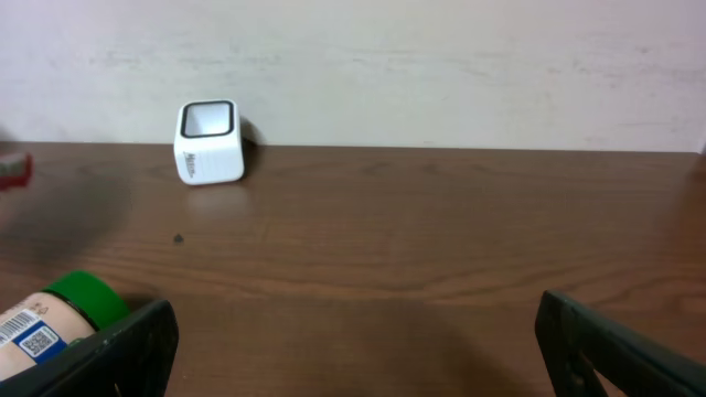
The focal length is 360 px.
If a horizontal line sweeps down the photo from its top edge, which would it touch first, the white barcode scanner or the green cap seen at (79, 287)?
The white barcode scanner
If you swept your eyes up from the bottom edge of the picture, which of the white barcode scanner or the green cap seen at (79, 287) would you come to first?
The green cap
Want the white barcode scanner farther from the image centre? Push it from which side, left or right?
Right
Which side of centre would the white barcode scanner appear on in a copy of this photo wrongly mirrored left-to-right once, right or left?
Right
In the picture, is moving to the green cap seen at (79, 287) from the centre a move towards or away from the right edge?
Away from
Comparing closeness to the camera, which of these claims is accurate: the green cap seen at (79, 287) is nearer or the white barcode scanner is nearer?
The green cap is nearer
